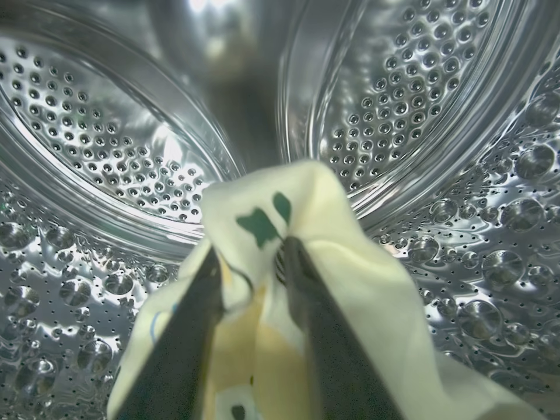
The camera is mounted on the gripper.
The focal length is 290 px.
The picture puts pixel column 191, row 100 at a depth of 0.261 meters.
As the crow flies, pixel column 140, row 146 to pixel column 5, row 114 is 0.122 meters.
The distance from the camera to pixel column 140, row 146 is 0.286 meters.
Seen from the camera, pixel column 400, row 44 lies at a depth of 0.249 meters.
